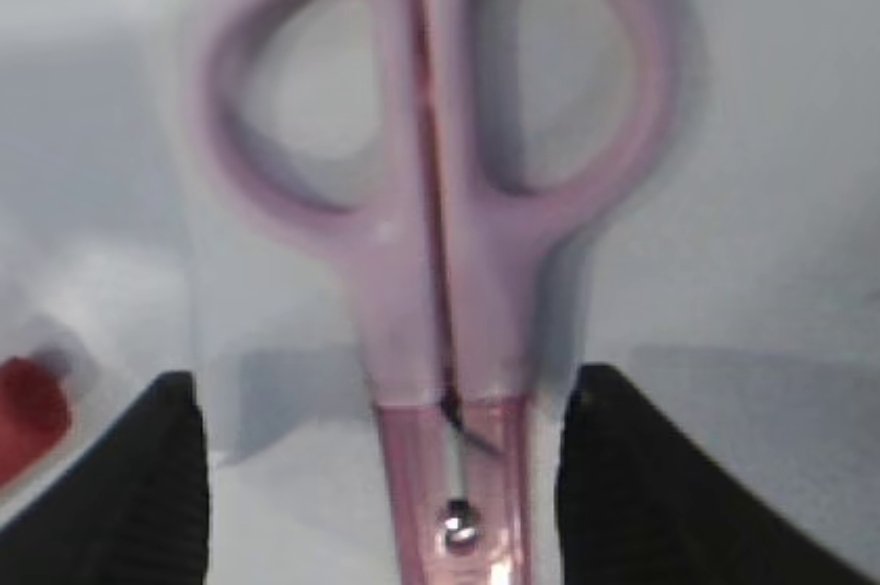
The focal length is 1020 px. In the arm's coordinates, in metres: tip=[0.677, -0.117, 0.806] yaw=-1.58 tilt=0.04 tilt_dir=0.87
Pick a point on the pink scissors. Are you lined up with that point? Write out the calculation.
Pink scissors: pixel (437, 264)
Going straight down, the gripper lands at: (379, 385)
Error right in the picture ≈ 0.007 m
Error up in the picture ≈ 0.016 m
Picture right, in the arm's axes = (cos(yaw), sin(yaw)) = (cos(-1.58), sin(-1.58)) = (-0.009, -1.000)
Picture up, in the arm's axes = (-sin(yaw), cos(yaw)) = (1.000, -0.009)
Move = error right · picture right + error up · picture up = 0.007 · (-0.009, -1.000) + 0.016 · (1.000, -0.009) = (0.016, -0.007) m
Goal = tip + move = (0.677, -0.117) + (0.016, -0.007) = (0.693, -0.124) m
Length of the move = √(0.016² + (-0.007)²) = 0.017 m
Lined up (within 0.02 m)? 0.017 < 0.02, so yes
